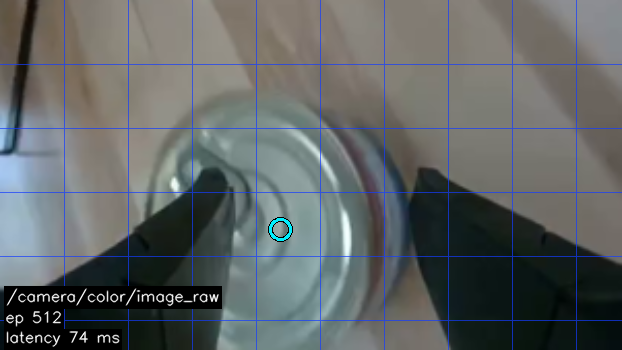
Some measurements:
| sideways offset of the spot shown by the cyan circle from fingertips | left: 0.9cm |
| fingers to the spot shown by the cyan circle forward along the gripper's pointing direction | 2.7cm |
